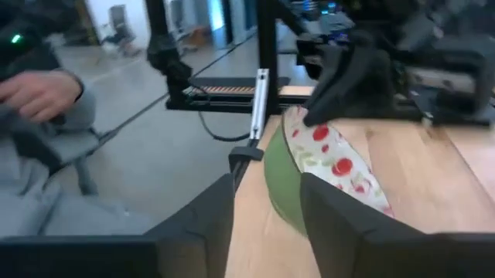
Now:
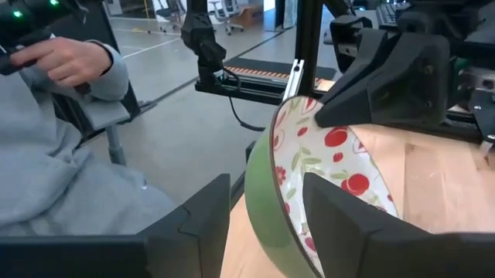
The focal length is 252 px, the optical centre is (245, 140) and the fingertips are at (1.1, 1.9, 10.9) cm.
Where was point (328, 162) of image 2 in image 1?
[318, 154]
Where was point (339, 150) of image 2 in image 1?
[325, 142]
